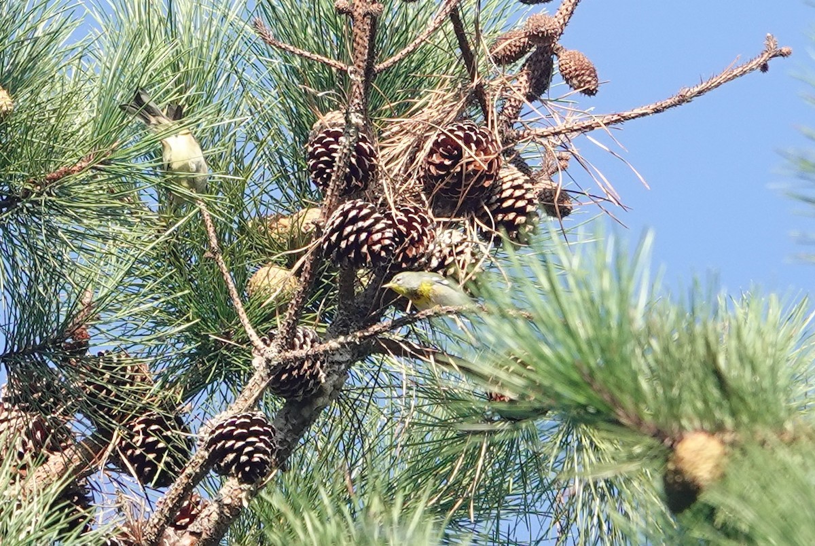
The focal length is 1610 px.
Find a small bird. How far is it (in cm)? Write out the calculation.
Pixel: (172, 144)
Endpoints: (138, 89), (202, 192)
Apparent size = √((202 - 138)² + (192 - 89)²) = 121 px
Physical size ≈ 10.3 cm
Depth = focal length · physical size / apparent size = 1610 · 10.3 / 121 = 137.0 cm
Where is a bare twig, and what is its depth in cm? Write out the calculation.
Pixel: (659, 105)
Endpoints: (514, 139), (790, 53)
Apparent size = √((790 - 514)² + (139 - 53)²) = 289 px
Physical size ≈ 23.8 cm
Depth = focal length · physical size / apparent size = 1610 · 23.8 / 289 = 132.6 cm
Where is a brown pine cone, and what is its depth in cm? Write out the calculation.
Pixel: (462, 164)
Endpoints: (445, 199), (478, 127)
Apparent size = √((478 - 445)² + (199 - 127)²) = 79 px
Physical size ≈ 6.5 cm
Depth = focal length · physical size / apparent size = 1610 · 6.5 / 79 = 132.5 cm
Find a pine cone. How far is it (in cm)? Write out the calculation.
Pixel: (330, 150)
Endpoints: (314, 125), (366, 187)
Apparent size = √((366 - 314)² + (187 - 125)²) = 81 px
Physical size ≈ 6.6 cm
Depth = focal length · physical size / apparent size = 1610 · 6.6 / 81 = 131.2 cm
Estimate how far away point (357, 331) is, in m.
1.274
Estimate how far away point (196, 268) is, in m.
1.426
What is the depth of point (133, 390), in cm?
138.6
